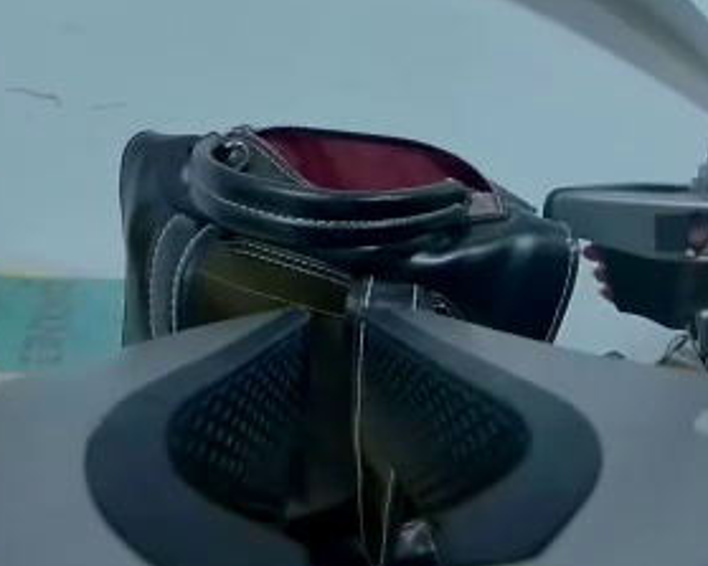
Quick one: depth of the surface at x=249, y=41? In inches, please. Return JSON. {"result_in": 17.8}
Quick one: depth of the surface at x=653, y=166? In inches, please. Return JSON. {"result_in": 40.2}
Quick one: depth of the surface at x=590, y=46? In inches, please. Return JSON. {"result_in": 27.9}
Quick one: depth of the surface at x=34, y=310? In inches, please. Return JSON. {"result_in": 14.8}
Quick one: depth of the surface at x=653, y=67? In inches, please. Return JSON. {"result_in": 33.3}
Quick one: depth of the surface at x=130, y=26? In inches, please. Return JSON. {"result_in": 15.0}
